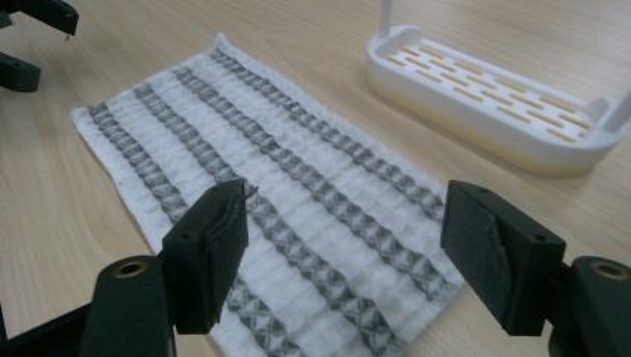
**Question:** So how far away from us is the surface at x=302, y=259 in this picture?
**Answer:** 164mm.

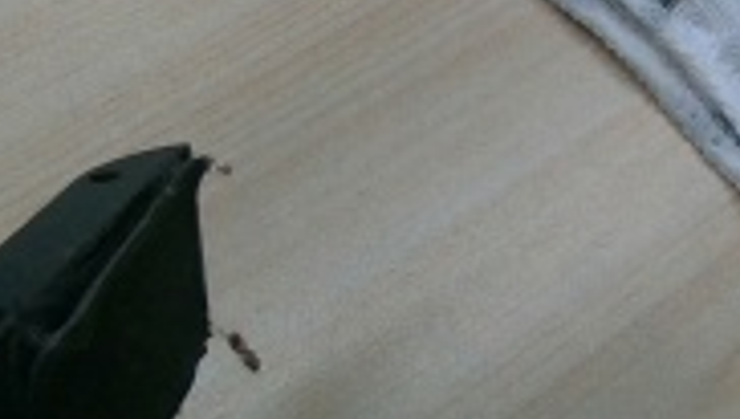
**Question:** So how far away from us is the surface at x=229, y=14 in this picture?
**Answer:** 153mm.

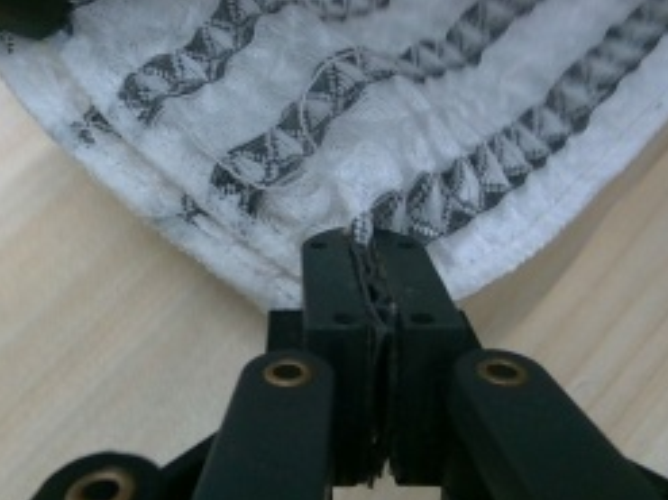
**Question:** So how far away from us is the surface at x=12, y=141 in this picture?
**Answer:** 166mm.

